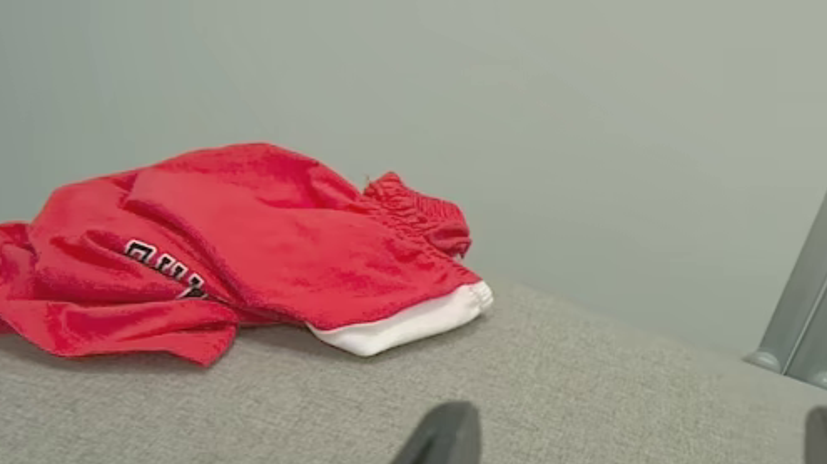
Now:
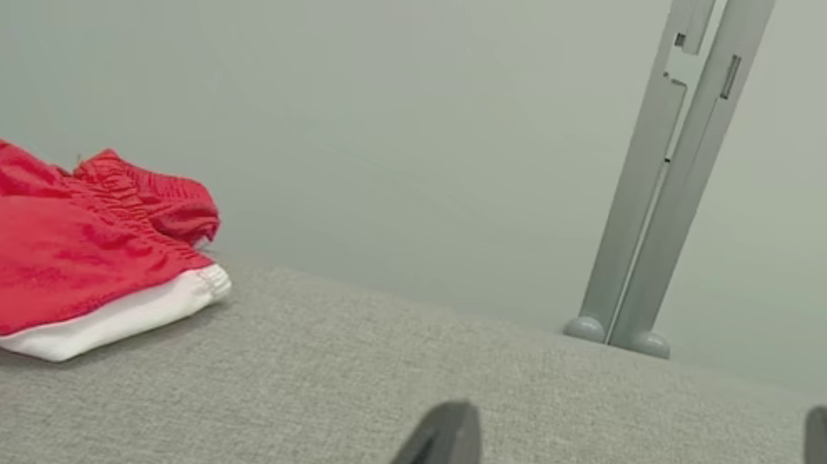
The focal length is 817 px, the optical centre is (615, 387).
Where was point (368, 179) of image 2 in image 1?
[574, 208]
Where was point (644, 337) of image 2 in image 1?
[821, 376]
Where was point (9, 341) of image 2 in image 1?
[328, 335]
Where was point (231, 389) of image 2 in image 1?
[500, 394]
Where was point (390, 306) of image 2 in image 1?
[617, 330]
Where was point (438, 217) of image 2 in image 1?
[634, 247]
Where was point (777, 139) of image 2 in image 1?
out of view
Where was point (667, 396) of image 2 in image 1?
out of view
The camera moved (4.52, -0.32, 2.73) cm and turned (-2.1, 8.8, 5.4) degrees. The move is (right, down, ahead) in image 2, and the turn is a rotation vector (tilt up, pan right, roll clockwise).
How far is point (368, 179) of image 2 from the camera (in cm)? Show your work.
In image 1: (574, 208)
Lens distortion: small
Corrected for the turn = (574, 208) rotated by (2.1, -8.8, -5.4) degrees = (427, 183)
Disparity in x = 427 - 368 = 59 px
Pixels from centre = 427 - 615 = -188 px
Depth = (focal length * move right - pixels from centre * move ahead) / disparity = (817 * 4.52 - (-188) * 2.73) / 59 = (3692.84 - (-513.24)) / 59 = 4206.08 / 59 = 71.3 cm
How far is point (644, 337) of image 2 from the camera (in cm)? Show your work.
In image 1: (821, 376)
Lens distortion: small
Corrected for the turn = (821, 376) rotated by (2.1, -8.8, -5.4) degrees = (689, 334)
Disparity in x = 689 - 644 = 45 px
Pixels from centre = 689 - 615 = 74 px
Depth = (focal length * move right - pixels from centre * move ahead) / disparity = (817 * 4.52 - 74 * 2.73) / 45 = (3692.84 - 202.02) / 45 = 3490.82 / 45 = 77.6 cm
